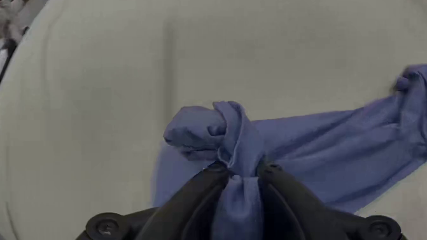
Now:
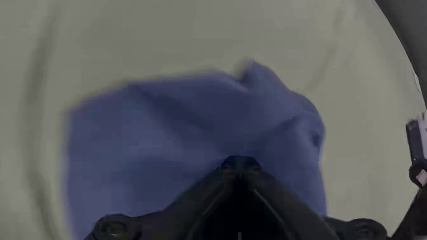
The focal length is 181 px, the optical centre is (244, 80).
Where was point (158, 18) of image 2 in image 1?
[289, 42]
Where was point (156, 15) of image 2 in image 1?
[286, 39]
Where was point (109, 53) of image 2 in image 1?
[262, 69]
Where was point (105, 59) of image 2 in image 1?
[261, 73]
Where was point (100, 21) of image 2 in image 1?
[244, 46]
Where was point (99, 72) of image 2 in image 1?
[259, 82]
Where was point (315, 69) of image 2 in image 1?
[400, 69]
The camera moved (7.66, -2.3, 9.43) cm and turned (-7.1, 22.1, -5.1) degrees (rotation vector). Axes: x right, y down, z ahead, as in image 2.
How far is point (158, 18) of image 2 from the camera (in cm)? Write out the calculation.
Match in image 1: (289, 42)
Lens distortion: too large to triangulate
Depth by eye ≈ 20.6 cm
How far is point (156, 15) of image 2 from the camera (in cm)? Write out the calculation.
Match in image 1: (286, 39)
Lens distortion: too large to triangulate
Depth by eye ≈ 20.7 cm
